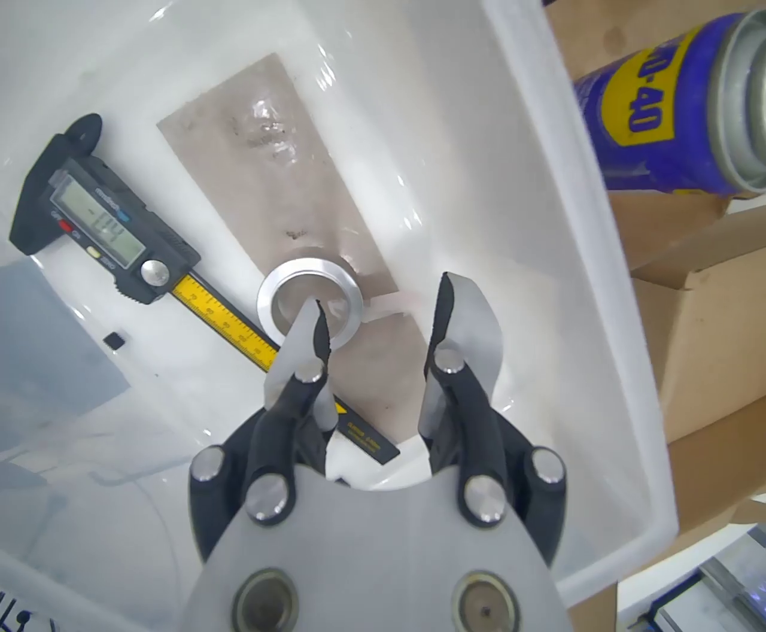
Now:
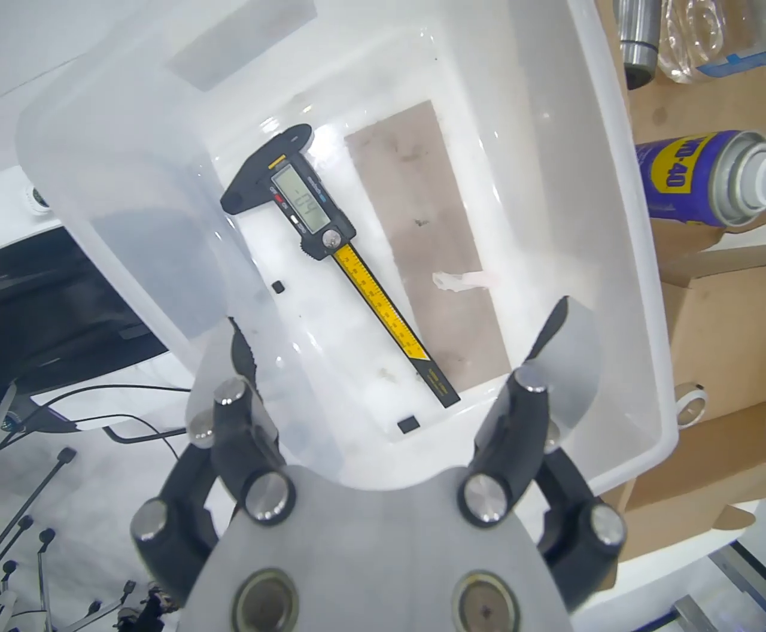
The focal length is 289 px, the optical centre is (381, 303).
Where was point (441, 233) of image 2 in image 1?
[329, 244]
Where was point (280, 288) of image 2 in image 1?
[117, 342]
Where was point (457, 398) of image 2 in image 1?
[396, 452]
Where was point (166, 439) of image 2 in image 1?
hidden
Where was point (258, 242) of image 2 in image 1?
[73, 285]
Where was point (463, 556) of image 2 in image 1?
on the gripper
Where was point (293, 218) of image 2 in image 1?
[91, 250]
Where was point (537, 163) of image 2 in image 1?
[445, 131]
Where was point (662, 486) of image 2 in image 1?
hidden
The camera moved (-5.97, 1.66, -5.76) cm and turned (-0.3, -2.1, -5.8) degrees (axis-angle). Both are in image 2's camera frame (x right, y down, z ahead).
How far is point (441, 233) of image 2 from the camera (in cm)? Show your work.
Same point in image 1: (329, 244)
Lens distortion: small
Without the rotation = (329, 244) rotated by (0.3, 2.1, 5.8) degrees = (346, 238)
Disparity in x = 346 - 441 = -95 px
Pixels from centre = 346 - 381 = -35 px
Depth = (focal length × move right - pixels from centre × move ahead) / disparity = (289 × (-5.97) - (-35) × (-5.76)) / (-95) = (-1725.33 - 201.6) / (-95) = -1926.93 / (-95) = 20.3 cm
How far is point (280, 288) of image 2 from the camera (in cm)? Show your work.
Same point in image 1: (117, 342)
Lens distortion: too large to triangulate
Depth by eye ≈ 20.1 cm
